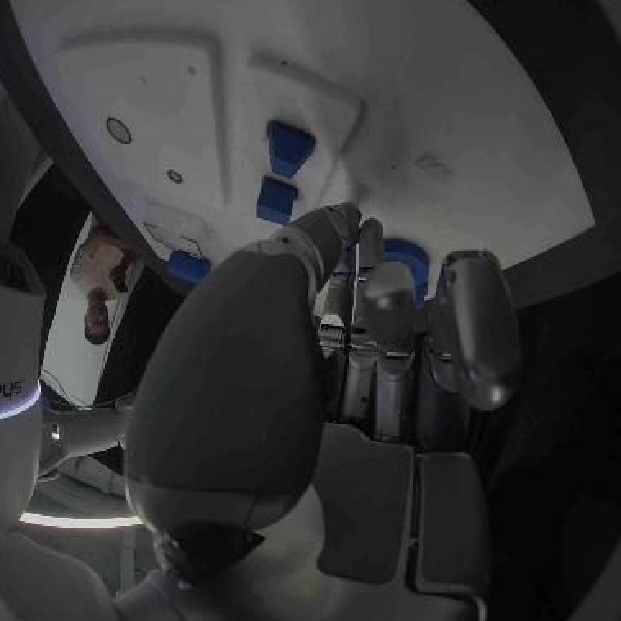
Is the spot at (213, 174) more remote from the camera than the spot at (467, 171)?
yes
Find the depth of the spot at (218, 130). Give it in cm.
around 10.6 centimeters
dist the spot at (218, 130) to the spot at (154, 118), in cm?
around 4.3 centimeters
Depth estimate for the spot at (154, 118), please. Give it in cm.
around 9.4 centimeters
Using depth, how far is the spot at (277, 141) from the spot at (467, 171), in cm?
around 10.1 centimeters
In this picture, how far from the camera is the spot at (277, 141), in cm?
around 9.2 centimeters
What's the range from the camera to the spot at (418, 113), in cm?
around 8.0 centimeters
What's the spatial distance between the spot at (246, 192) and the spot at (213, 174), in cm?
around 2.6 centimeters
